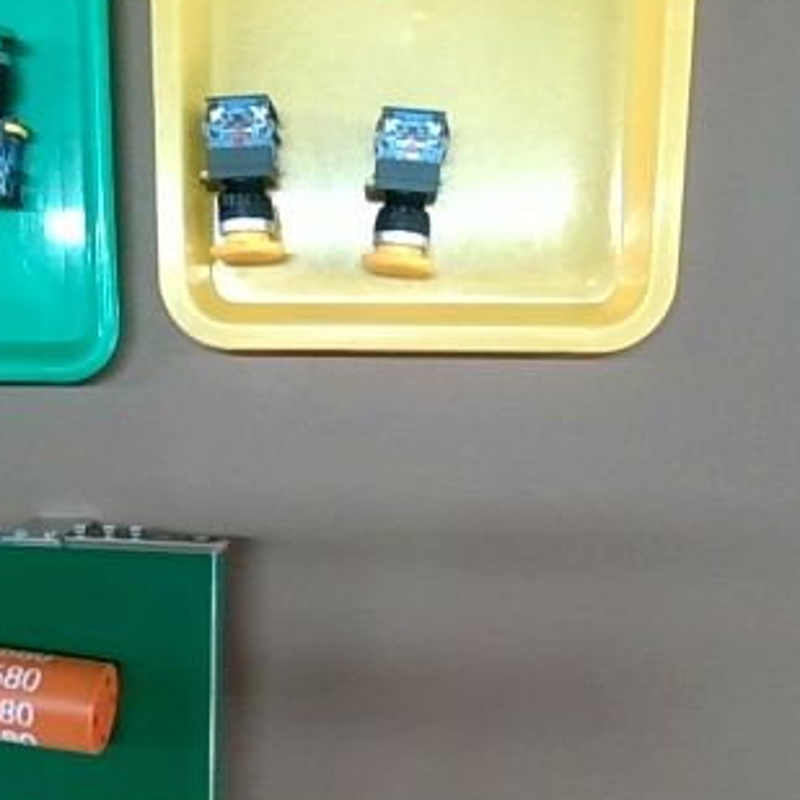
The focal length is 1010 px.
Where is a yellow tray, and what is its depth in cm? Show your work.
Position in the image: (544, 32)
Edges: (156, 138), (684, 138)
Span in the image = 684 − 156 = 528 px
Physical span ≈ 26.5 cm
Distance = focal length × physical span / span in the image = 1010 × 26.5 / 528 = 50.7 cm
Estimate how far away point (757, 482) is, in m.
0.55
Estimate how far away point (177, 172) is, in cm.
51.0
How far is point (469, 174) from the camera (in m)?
0.53
